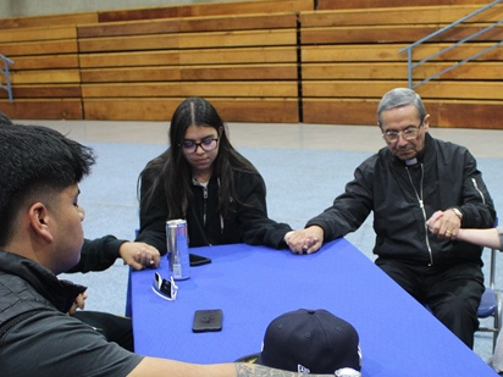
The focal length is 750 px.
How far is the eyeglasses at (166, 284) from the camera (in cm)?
240.4
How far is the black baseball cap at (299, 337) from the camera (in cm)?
165.6
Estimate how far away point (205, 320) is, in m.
2.104
